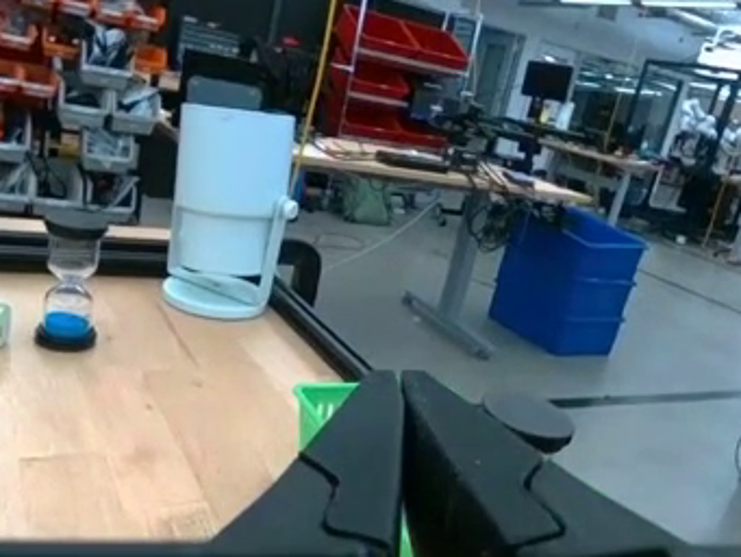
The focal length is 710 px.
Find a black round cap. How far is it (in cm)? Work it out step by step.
Position in the image: (74, 223)
Endpoints: (46, 225), (107, 225)
Span in pixels = 107 - 46 = 61 px
Physical span ~ 4.3 cm
Depth = focal length * physical span / span in pixels = 710 * 4.3 / 61 = 50.0 cm
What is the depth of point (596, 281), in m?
2.96
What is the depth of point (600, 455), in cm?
226.6
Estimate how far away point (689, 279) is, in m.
4.82
